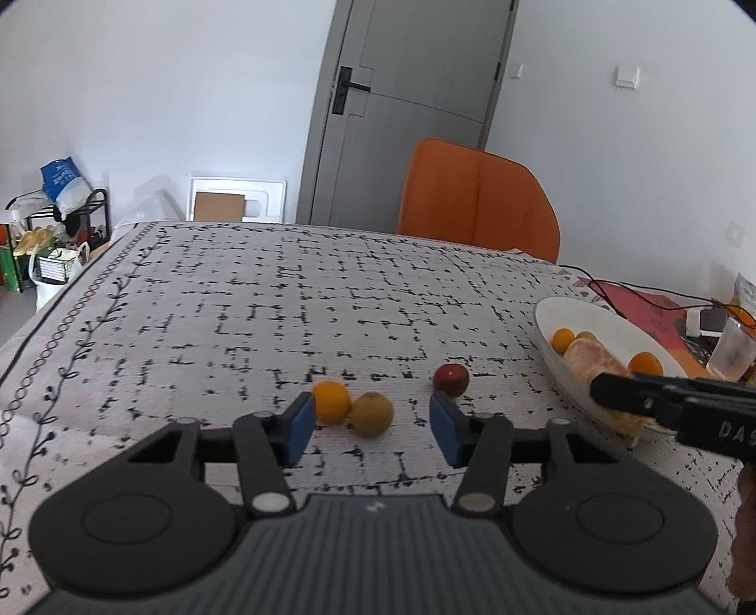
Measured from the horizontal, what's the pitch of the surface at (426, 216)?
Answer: 68 deg
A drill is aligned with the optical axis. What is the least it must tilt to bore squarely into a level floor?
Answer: 60 deg
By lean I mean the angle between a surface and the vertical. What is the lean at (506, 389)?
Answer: 90 deg
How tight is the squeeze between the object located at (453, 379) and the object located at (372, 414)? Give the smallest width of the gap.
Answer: 0.05 m
